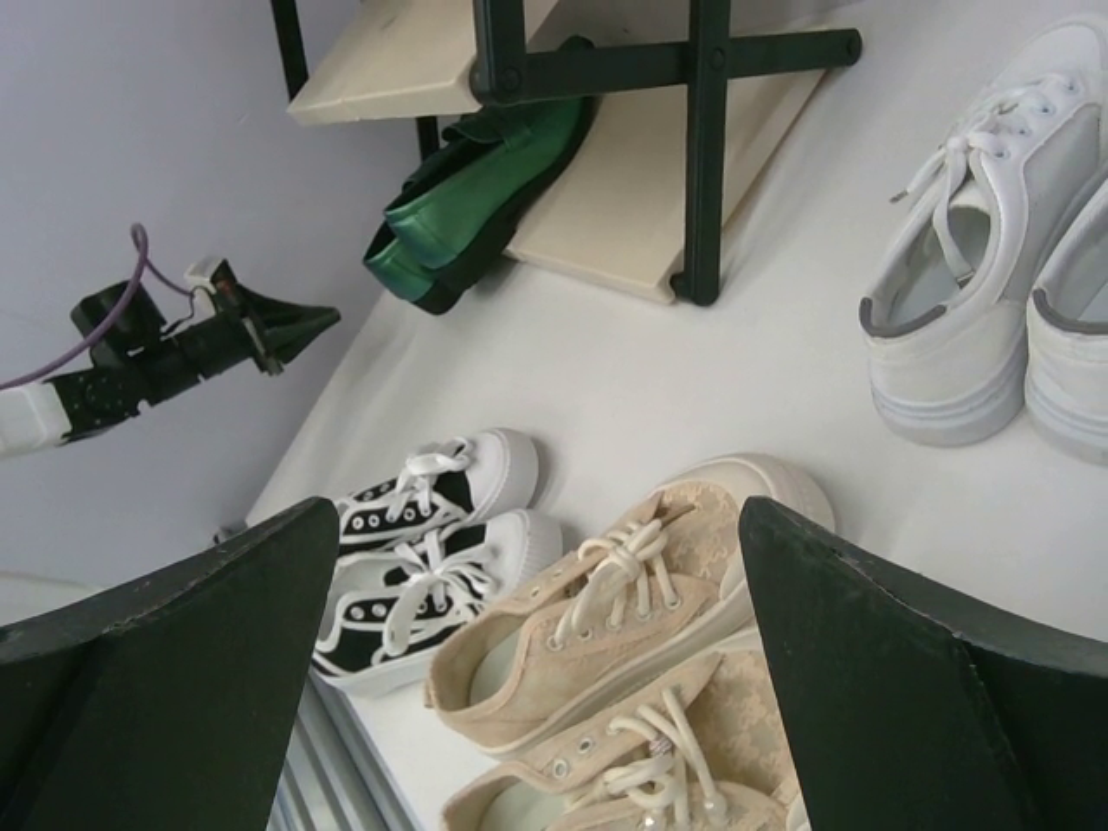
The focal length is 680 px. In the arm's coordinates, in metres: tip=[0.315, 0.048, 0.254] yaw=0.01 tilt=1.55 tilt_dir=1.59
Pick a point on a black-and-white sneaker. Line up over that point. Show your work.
Black-and-white sneaker: pixel (399, 601)
Spot straight below the gripper: (892, 732)
Gap right in the picture ≈ -0.269 m
Gap up in the picture ≈ 0.113 m
Picture right, in the arm's axes = (cos(yaw), sin(yaw)) = (cos(0.01), sin(0.01)) = (1.000, 0.010)
Picture up, in the arm's axes = (-sin(yaw), cos(yaw)) = (-0.010, 1.000)
Move = gap right × picture right + gap up × picture up = -0.269 × (1.000, 0.010) + 0.113 × (-0.010, 1.000) = (-0.270, 0.110) m
Goal = tip + move = (0.315, 0.048) + (-0.270, 0.110) = (0.045, 0.158) m
Distance to move = √((-0.270)² + 0.110²) = 0.292 m
Already lined up (within 0.02 m)? 0.292 ≥ 0.02, so no
